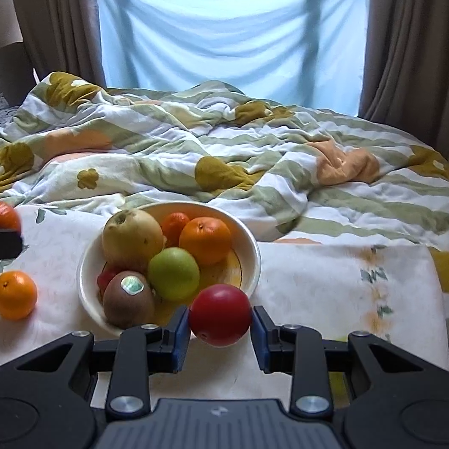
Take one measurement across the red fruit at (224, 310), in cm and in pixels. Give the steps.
Real span ≈ 2.8 cm
Edges: (197, 338), (243, 292)
Span in the image = sqrt((243 - 197)^2 + (338 - 292)^2) = 65 px
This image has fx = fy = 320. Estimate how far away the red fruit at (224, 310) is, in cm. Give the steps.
Depth = focal length * real span / span in the image = 320 * 2.8 / 65 = 13.8 cm
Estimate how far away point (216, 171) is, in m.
0.759
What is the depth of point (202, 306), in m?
0.130
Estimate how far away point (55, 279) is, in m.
0.352
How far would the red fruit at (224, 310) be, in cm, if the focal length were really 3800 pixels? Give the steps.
Depth = focal length * real span / span in the image = 3800 * 2.8 / 65 = 163.7 cm
